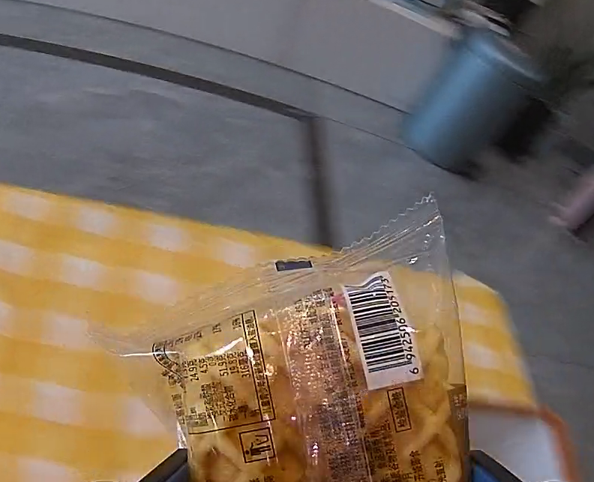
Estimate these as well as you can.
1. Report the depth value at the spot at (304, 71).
1.587 m
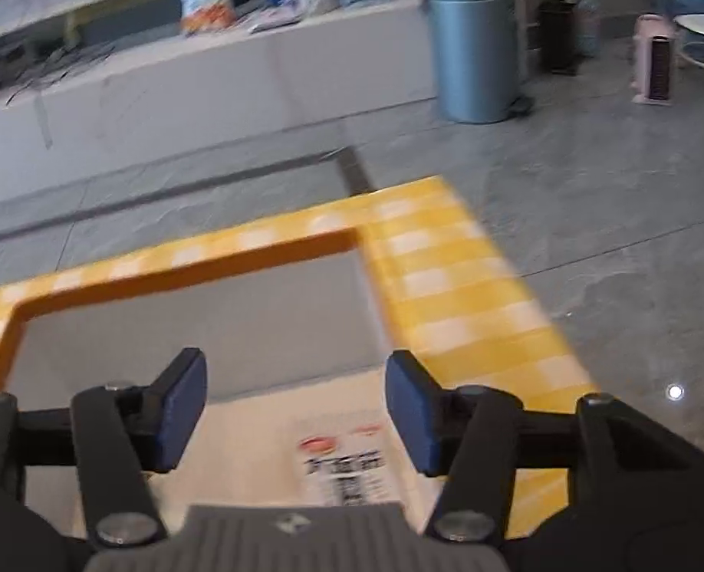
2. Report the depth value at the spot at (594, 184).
1.191 m
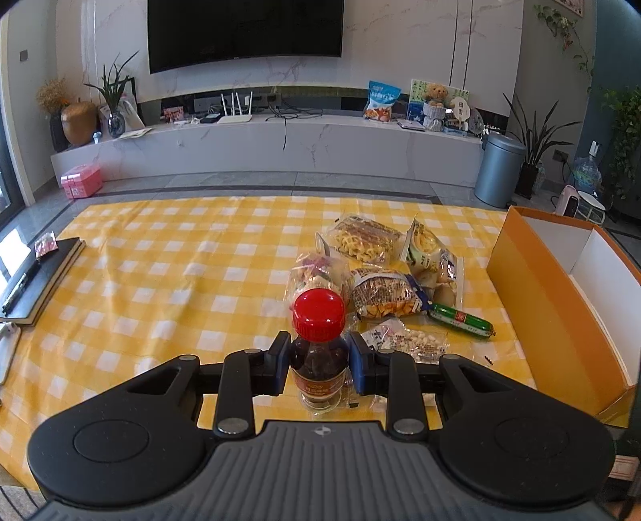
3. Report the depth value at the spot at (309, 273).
0.307 m
